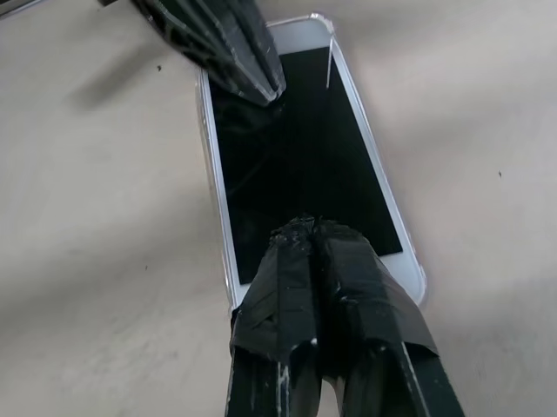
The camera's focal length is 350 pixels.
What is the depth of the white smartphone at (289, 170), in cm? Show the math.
Actual span ≈ 6.0 cm
Edges: (210, 183), (379, 156)
Span in pixels = sqrt((379 - 210)^2 + (183 - 156)^2) = 171 px
Distance = focal length * actual span / span in pixels = 350 * 6.0 / 171 = 12.3 cm
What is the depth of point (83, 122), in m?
0.133
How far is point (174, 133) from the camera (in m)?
0.128
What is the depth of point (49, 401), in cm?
10.3
